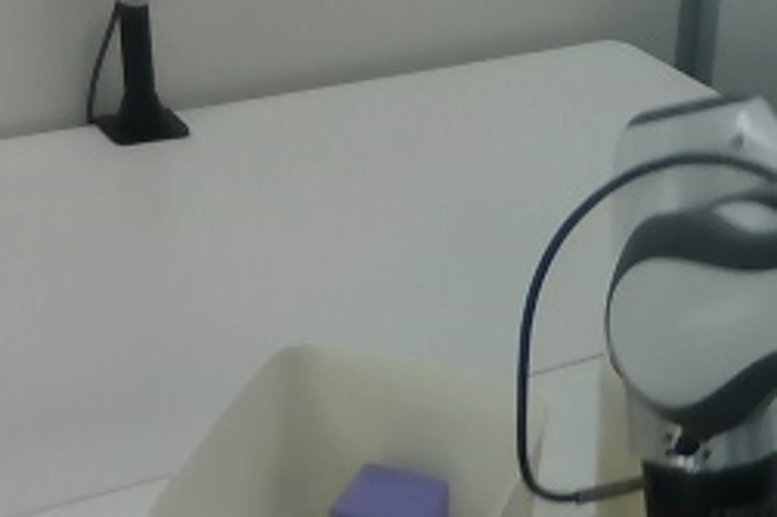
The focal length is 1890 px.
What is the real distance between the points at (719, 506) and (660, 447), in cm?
4.4
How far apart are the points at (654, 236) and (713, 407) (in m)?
0.079
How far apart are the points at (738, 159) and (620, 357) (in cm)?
13.1
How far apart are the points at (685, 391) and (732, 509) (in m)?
0.166
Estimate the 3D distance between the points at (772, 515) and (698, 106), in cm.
21.9
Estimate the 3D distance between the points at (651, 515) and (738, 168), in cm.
19.8
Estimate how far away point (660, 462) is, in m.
1.007
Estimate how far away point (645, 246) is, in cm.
82.7
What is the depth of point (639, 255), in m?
0.828
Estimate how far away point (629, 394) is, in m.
0.977
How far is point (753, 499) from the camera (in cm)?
98.5
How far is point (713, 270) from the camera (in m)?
0.803
